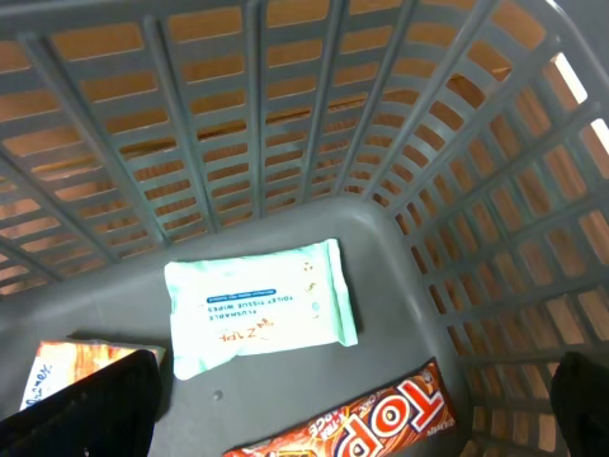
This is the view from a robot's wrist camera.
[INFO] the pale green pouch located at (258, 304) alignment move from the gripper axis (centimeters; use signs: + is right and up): (-6.8, -10.8)
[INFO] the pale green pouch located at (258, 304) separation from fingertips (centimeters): 21.5
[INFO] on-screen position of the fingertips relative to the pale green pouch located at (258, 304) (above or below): below
